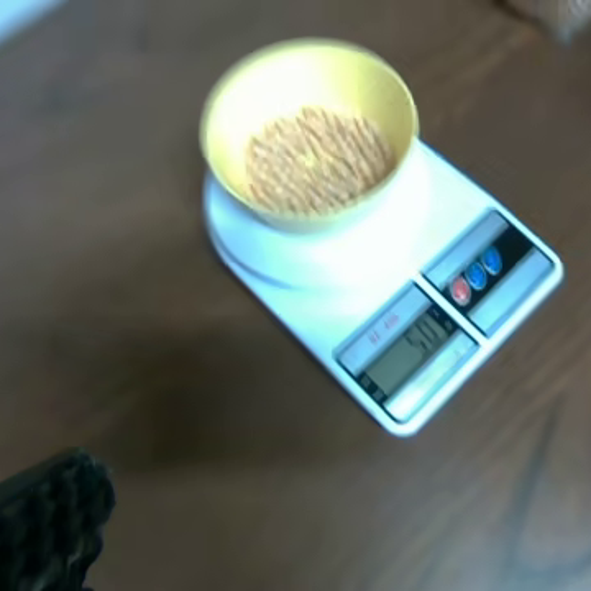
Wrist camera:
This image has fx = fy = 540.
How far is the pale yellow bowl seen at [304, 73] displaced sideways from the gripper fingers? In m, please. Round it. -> For the pale yellow bowl seen at [304, 73]: 0.04 m to the left.
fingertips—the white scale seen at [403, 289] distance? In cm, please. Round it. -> It's 23 cm.
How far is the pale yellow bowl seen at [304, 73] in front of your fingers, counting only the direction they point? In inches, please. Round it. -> Estimated 11 in.
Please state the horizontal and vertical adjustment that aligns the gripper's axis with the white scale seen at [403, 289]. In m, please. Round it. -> The in-plane displacement from the gripper axis to the white scale seen at [403, 289] amounts to 0.03 m to the right and 0.07 m down.
